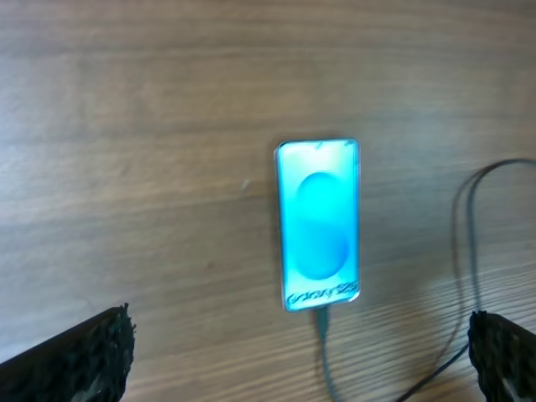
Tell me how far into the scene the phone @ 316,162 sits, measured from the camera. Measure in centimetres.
Approximately 29.6cm

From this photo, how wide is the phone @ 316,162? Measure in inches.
Approximately 2.8in

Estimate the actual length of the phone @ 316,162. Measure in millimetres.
Approximately 144mm

